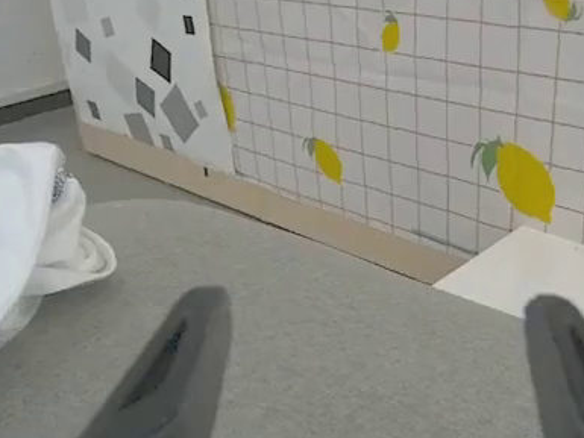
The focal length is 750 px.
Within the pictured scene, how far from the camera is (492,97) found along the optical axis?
89.7 centimetres

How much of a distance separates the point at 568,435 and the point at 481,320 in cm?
28.4

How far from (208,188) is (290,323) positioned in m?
1.084

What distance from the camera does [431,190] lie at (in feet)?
3.361

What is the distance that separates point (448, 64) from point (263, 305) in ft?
2.051

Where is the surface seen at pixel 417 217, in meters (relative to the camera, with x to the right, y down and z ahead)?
(0.181, 0.000, 1.060)

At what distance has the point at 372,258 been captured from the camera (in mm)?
1161

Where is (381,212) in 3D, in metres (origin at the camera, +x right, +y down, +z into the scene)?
(0.136, -0.007, 1.117)

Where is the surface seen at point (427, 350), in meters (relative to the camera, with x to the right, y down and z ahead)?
(0.063, 0.061, 0.339)

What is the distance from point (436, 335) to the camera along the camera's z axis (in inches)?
13.78

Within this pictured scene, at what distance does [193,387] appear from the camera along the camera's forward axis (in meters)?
0.090

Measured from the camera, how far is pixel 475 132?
933mm

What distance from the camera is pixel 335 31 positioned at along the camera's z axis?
3.444ft

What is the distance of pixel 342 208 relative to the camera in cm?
117.9

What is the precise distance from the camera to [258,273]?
16.77 inches
